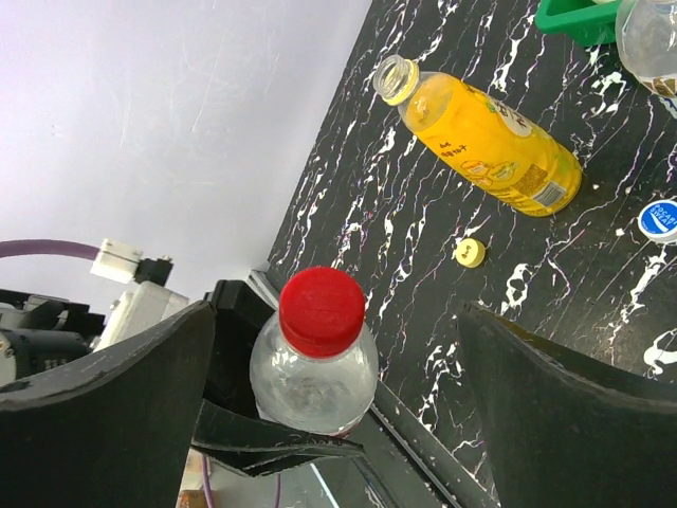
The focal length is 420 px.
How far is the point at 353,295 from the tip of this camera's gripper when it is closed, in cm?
0.9

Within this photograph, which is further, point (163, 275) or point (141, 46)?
point (141, 46)

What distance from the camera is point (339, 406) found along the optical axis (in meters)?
0.194

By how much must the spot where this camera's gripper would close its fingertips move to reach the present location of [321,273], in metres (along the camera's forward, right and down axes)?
(0.000, -0.006, -0.014)

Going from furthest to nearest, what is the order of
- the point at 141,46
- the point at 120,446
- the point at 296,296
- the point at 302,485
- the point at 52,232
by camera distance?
1. the point at 52,232
2. the point at 141,46
3. the point at 302,485
4. the point at 296,296
5. the point at 120,446

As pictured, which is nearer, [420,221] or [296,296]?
[296,296]

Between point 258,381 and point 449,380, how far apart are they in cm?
29.5

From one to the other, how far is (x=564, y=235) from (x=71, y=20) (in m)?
0.742

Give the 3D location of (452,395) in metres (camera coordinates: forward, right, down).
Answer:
(0.429, 0.114, 0.142)

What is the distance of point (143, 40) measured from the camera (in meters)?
0.671

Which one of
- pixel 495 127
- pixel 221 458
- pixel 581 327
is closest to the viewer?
pixel 221 458

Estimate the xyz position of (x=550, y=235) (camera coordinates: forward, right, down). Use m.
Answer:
(0.385, 0.194, -0.022)

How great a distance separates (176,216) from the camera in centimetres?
79.8

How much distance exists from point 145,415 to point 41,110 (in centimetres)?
74.8

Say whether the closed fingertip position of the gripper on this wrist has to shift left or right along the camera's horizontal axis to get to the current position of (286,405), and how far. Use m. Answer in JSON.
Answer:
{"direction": "left", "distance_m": 0.025}

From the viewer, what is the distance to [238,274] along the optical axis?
90.3cm

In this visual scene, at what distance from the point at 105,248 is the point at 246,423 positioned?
0.121 m

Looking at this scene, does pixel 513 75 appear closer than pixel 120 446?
No

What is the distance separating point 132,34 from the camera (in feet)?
2.167

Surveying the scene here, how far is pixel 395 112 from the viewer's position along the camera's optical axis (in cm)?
63.1

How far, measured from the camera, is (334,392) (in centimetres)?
18.8

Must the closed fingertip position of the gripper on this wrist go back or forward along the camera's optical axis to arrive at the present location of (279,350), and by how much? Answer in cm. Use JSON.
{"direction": "forward", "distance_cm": 2.9}

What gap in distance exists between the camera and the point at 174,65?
70.3cm

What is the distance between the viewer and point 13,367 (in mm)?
205

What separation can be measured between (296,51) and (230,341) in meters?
0.688

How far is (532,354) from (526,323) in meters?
0.319

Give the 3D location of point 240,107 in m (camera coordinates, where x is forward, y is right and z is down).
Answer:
(0.777, -0.192, -0.284)
